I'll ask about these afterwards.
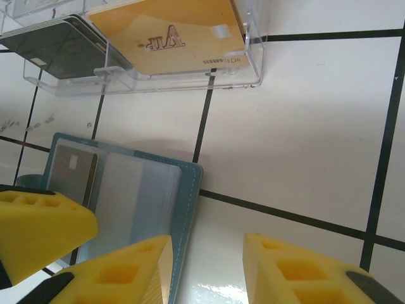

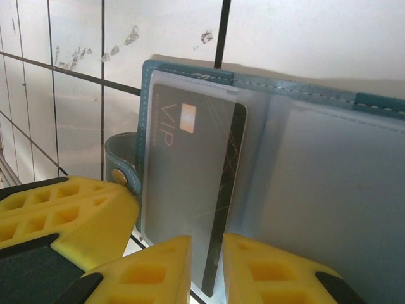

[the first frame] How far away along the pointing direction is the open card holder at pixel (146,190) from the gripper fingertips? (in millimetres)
65 mm.
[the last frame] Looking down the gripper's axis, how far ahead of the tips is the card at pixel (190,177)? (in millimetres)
24 mm.
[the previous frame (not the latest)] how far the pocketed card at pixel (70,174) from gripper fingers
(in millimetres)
152 mm.
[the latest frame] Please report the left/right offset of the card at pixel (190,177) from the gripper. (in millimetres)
7 mm to the left.
